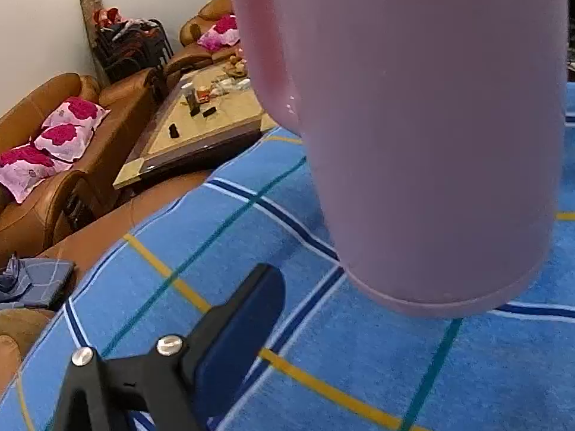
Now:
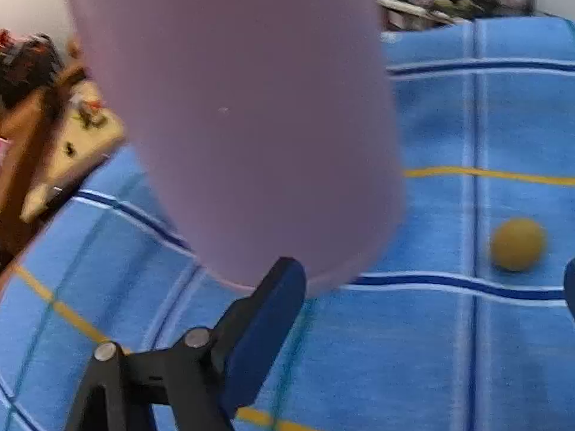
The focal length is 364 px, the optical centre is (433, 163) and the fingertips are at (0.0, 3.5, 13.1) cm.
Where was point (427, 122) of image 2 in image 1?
out of view
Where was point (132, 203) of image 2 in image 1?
[273, 200]
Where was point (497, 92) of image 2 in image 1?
out of view
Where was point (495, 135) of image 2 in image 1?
out of view
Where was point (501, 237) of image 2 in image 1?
out of view
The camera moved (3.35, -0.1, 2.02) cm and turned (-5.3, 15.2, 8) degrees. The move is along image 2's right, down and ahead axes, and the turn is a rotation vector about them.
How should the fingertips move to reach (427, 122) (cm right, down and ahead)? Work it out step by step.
Same point in image 1: out of view, so can't triangulate
Depth ≈ 24.2 cm
Right of the camera = (x - centre x) × depth / focal length = (427 - 433) × 24.2 / 364 = -0.4 cm
Down from the camera = (y - centre y) × depth / focal length = (122 - 163) × 24.2 / 364 = -2.7 cm
From the fingertips = (right, down, depth) - fingertips = (-0.4, -2.7, 24.2) - (0.0, 3.5, 13.1) = (-0.4, -6.2, 11.1) cm
Would closing now pinch that exact spot? no
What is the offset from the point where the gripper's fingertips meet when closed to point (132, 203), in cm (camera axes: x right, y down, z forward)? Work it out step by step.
Same point in image 1: (273, 200)
Lens distortion: too large to triangulate
Depth ≈ 17.1 cm
Right of the camera ≈ -19.1 cm
Down from the camera ≈ 2.5 cm
From the fingertips = (right, down, depth) - fingertips = (-19.1, 2.5, 17.1) - (0.0, 3.5, 13.1) = (-19.1, -1.0, 4.0) cm
Would closing now pinch that exact spot? no
